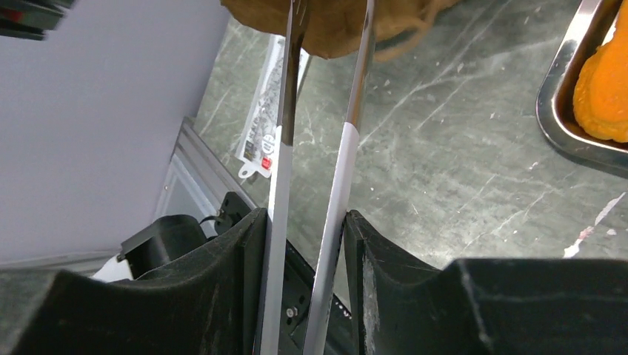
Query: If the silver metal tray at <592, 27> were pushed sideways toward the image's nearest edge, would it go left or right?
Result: right
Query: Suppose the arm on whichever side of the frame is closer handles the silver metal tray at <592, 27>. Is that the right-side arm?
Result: yes
